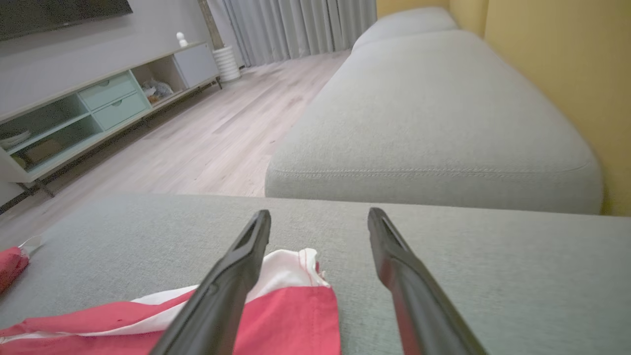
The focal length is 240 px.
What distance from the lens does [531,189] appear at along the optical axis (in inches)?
13.03

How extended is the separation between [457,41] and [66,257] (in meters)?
1.185

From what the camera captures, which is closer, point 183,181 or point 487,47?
point 487,47

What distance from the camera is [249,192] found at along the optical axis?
1.047 metres

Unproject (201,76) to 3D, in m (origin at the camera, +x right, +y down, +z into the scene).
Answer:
(-1.192, -1.266, 2.511)

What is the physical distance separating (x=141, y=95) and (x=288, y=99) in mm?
1216

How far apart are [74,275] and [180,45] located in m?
3.059

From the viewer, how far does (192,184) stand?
121.7 centimetres

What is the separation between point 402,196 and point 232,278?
0.359m

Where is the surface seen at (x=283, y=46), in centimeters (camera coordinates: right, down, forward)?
(-44.3, -210.5, 334.2)

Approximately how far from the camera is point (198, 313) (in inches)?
2.44

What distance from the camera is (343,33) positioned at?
3060 millimetres

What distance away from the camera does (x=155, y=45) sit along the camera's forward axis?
2405mm

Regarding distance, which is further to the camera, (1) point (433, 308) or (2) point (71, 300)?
(2) point (71, 300)

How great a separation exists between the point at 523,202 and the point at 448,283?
24.9cm

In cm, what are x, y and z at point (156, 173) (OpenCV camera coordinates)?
(-93.3, -14.4, 140.9)

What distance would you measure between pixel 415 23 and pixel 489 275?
5.623 feet

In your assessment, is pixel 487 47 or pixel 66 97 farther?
pixel 66 97

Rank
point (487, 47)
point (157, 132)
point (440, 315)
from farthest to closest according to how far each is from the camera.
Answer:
point (157, 132) > point (487, 47) > point (440, 315)

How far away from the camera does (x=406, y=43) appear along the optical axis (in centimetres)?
95.6

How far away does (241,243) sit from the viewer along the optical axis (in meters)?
0.089

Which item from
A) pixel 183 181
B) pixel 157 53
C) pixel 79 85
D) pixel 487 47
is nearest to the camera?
pixel 487 47

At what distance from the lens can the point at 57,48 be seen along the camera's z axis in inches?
66.98
